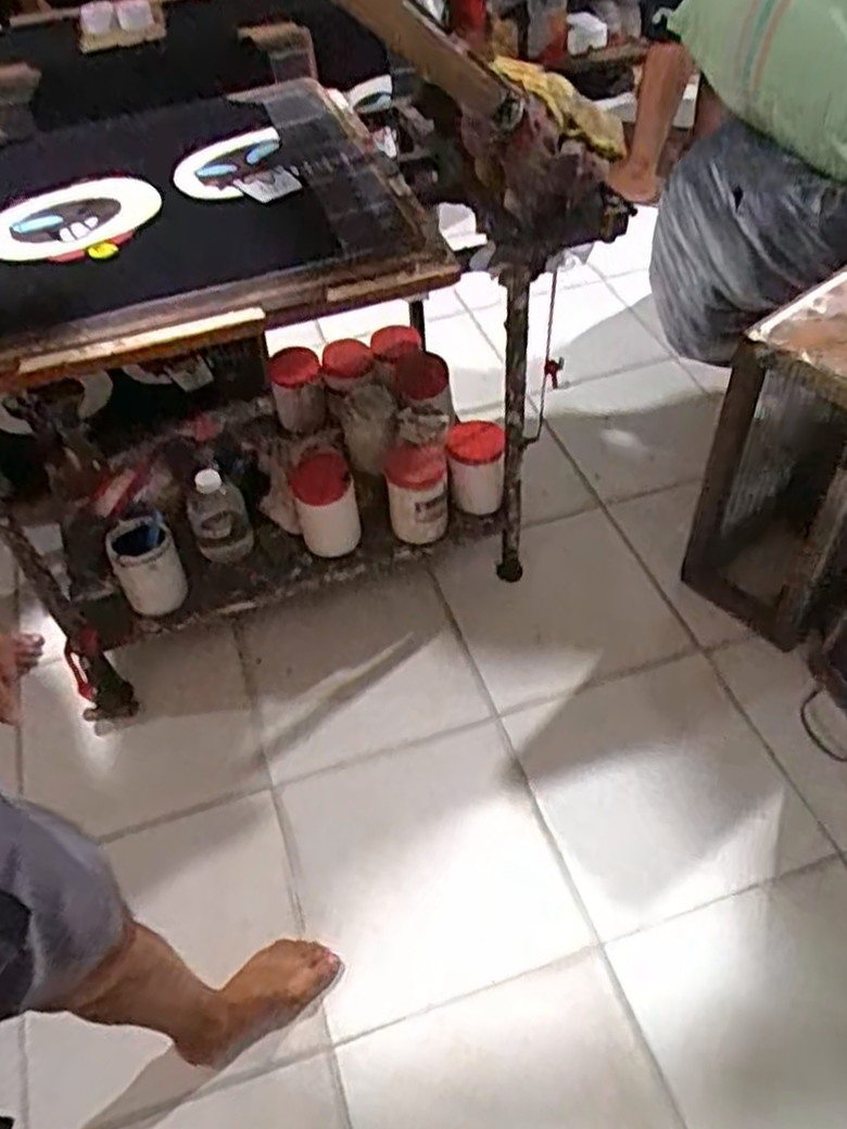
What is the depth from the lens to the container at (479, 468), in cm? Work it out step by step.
Edges: (477, 420), (477, 517)
True size across the view ~ 17.4 cm
Size in pixels = 517 - 420 = 97 px
Focal length ~ 850 px
Distance from the camera = focal length * true size / size in pixels = 850 * 17.4 / 97 = 152.5 cm
